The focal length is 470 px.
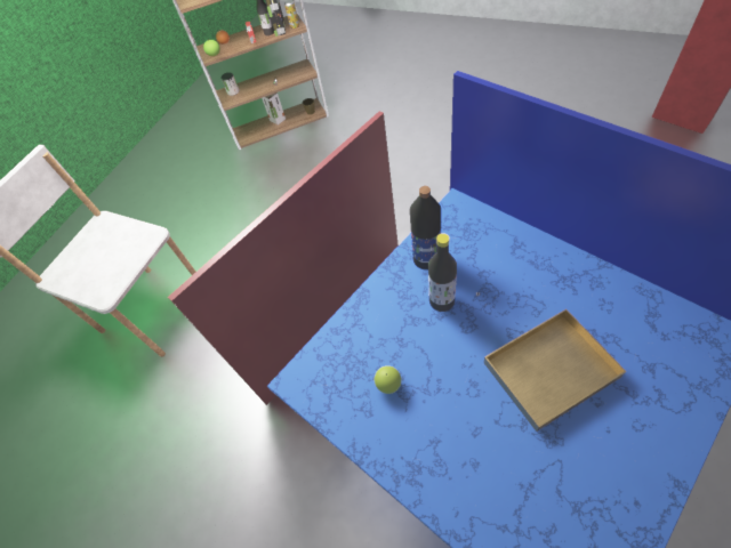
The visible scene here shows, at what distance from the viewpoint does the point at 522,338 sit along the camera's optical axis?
1.287 meters

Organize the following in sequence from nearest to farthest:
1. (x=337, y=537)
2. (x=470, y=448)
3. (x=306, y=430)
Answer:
(x=470, y=448), (x=337, y=537), (x=306, y=430)

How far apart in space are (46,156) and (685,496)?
233.4 centimetres

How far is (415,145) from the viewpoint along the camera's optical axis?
2.826m

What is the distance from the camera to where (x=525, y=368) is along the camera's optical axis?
1259 mm

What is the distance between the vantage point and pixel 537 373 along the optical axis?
124.7 cm

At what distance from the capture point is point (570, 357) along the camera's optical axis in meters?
1.260

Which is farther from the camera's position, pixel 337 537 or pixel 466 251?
pixel 337 537

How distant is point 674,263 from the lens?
1.255 metres

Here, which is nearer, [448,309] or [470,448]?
[470,448]

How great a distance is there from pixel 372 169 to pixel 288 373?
32.95 inches

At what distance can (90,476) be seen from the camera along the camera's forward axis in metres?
1.954

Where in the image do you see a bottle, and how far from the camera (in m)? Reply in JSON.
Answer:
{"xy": [424, 227], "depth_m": 1.306}

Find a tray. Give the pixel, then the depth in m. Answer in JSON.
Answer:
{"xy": [553, 369], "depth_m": 1.248}

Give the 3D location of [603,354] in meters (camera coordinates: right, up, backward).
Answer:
(0.622, -0.210, -1.235)

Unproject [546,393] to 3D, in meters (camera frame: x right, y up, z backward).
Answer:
(0.465, -0.307, -1.215)

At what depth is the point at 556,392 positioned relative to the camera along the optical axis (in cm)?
121.4

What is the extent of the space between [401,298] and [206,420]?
1.137 m

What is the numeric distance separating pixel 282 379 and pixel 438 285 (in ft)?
1.663
